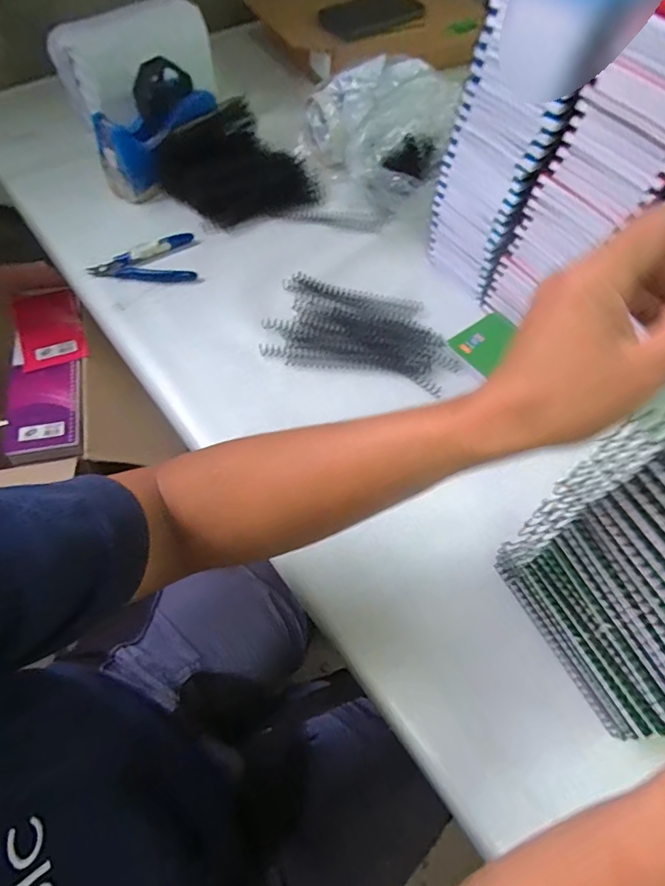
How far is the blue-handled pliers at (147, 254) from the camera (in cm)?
54.9
